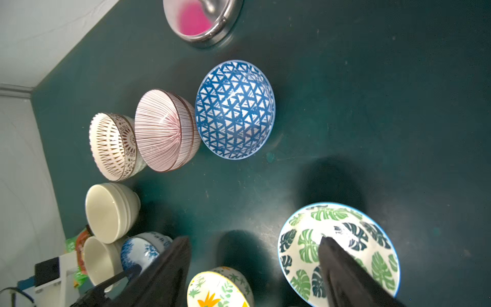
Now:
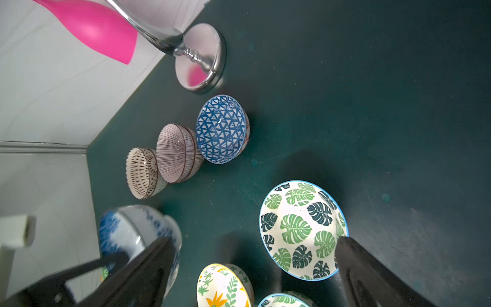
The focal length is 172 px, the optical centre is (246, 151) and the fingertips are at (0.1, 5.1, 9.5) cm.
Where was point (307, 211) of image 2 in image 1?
[333, 230]
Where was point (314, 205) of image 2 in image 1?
[345, 225]
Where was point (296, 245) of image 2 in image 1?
[314, 265]
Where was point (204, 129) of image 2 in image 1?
[206, 105]
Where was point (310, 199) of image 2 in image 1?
[341, 218]
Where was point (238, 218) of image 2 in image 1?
[240, 217]
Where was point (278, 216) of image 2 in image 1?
[297, 231]
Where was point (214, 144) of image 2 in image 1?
[219, 126]
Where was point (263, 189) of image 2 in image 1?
[278, 192]
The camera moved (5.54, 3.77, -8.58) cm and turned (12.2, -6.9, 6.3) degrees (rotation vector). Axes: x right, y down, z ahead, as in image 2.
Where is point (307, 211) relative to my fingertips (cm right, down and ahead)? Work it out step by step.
Same point in image 1: (333, 230)
Lens distortion: small
With the camera's turn undone = (333, 230) rotated by (-12.2, 6.9, -6.3) degrees = (388, 275)
Disparity in x = 388 - 307 = 81 px
Pixels from centre = 388 - 246 = 142 px
Depth = (focal length * move right - pixels from centre * move ahead) / disparity = (172 * 5.54 - 142 * (-8.58)) / 81 = (952.88 - (-1218.36)) / 81 = 2171.24 / 81 = 26.8 cm
Right of the camera ≈ 9.4 cm
Down from the camera ≈ 8.8 cm
Offset = (right, down, depth) - fingertips = (9.4, 8.8, 26.8) - (0.1, 5.1, 9.5) = (9.3, 3.7, 17.3) cm
Between the fingers? no
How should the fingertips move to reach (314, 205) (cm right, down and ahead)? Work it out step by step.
Same point in image 1: (345, 225)
Lens distortion: small
With the camera's turn undone = (345, 225) rotated by (-12.2, 6.9, -6.3) degrees = (402, 267)
Disparity in x = 402 - 314 = 88 px
Pixels from centre = 402 - 246 = 156 px
Depth = (focal length * move right - pixels from centre * move ahead) / disparity = (172 * 5.54 - 156 * (-8.58)) / 88 = (952.88 - (-1338.48)) / 88 = 2291.36 / 88 = 26.0 cm
Right of the camera ≈ 10.2 cm
Down from the camera ≈ 7.6 cm
Offset = (right, down, depth) - fingertips = (10.2, 7.6, 26.0) - (0.1, 5.1, 9.5) = (10.1, 2.5, 16.5) cm
Between the fingers? no
